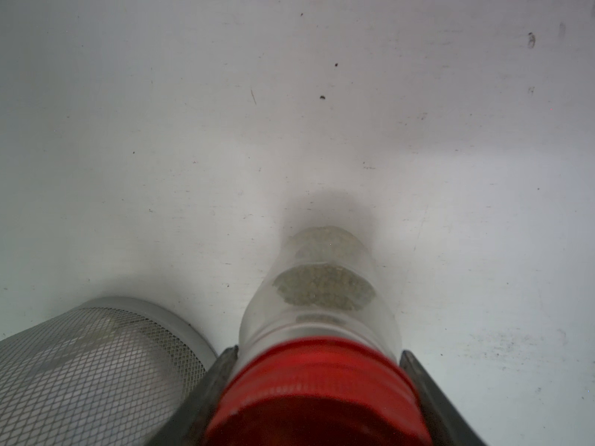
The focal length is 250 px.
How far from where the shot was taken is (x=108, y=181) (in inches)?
8.36

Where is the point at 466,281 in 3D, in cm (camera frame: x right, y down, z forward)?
(13.1, 4.2, 18.2)

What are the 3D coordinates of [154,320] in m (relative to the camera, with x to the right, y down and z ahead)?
(-0.115, 0.074, 0.216)

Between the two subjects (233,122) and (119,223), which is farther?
(119,223)

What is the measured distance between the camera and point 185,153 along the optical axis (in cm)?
19.8

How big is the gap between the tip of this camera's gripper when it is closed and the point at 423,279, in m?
0.13

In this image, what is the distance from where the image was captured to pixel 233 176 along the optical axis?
0.20 metres

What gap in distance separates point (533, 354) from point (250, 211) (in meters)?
0.25

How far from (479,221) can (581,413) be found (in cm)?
18.1

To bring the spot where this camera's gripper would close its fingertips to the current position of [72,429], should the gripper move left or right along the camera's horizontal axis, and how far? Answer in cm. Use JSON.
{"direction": "left", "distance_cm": 12.2}

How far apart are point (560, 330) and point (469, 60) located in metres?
0.20

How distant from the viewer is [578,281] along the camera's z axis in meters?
0.17

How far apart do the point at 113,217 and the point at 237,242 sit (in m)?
0.10

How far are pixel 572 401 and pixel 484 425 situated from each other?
0.236ft

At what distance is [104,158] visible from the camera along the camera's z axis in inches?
8.24

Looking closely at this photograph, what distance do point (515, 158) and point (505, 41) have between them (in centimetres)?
7.0

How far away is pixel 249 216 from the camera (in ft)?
0.65

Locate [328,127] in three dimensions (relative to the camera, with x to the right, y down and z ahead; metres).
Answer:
(0.023, -0.064, 0.177)

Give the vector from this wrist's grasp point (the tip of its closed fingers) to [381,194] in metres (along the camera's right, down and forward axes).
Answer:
(0.053, -0.070, 0.085)

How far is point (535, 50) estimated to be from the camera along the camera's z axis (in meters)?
0.15

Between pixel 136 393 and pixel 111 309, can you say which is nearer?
pixel 136 393

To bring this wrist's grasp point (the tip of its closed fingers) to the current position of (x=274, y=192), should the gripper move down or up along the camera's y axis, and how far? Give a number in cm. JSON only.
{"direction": "up", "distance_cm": 7.2}

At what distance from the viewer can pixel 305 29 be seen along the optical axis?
0.550 ft

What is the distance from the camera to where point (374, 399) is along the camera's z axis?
0.185 feet

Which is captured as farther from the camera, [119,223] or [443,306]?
[119,223]
